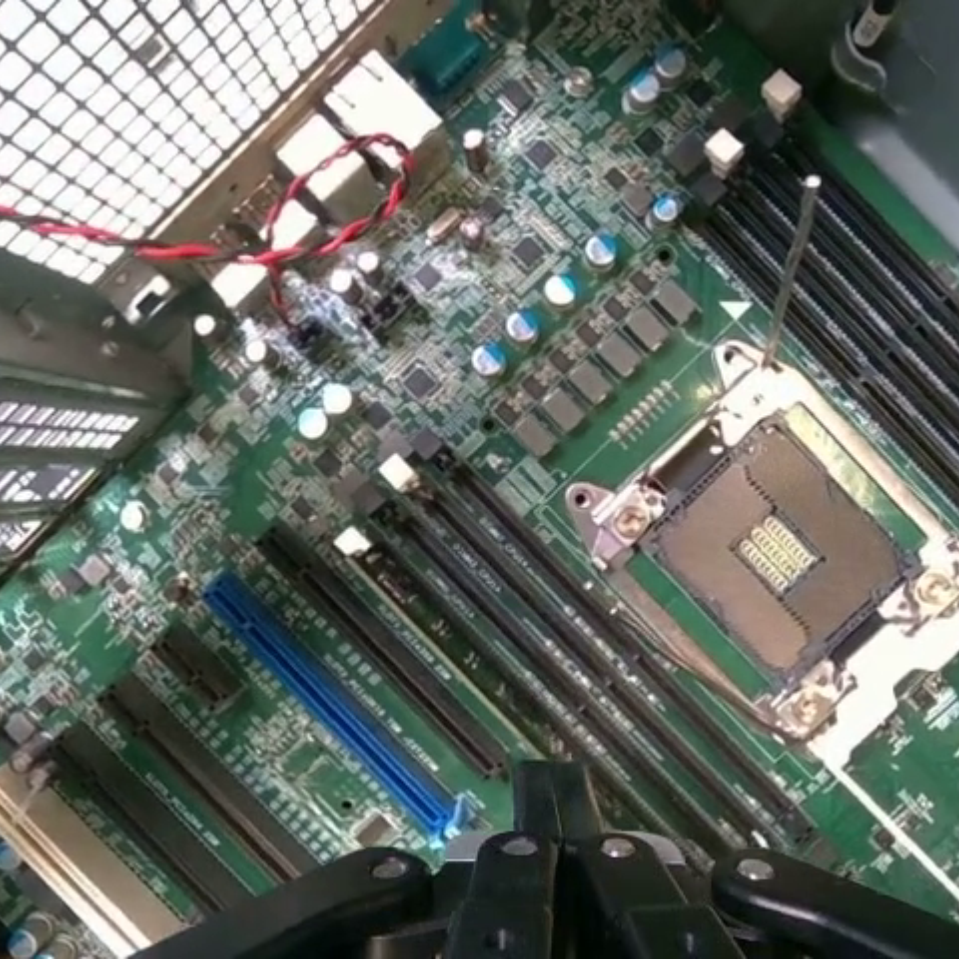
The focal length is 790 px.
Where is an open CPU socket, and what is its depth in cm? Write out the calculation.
Position in the image: (774, 550)
Edges: (672, 657), (885, 458)
Span in the image = √((885 − 672)² + (657 − 458)²) = 291 px
Physical span ≈ 8.0 cm
Depth = focal length × physical span ÷ span in the image = 790 × 8.0 ÷ 291 = 21.7 cm
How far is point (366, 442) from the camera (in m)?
0.219
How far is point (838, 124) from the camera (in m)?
0.212
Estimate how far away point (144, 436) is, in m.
0.219
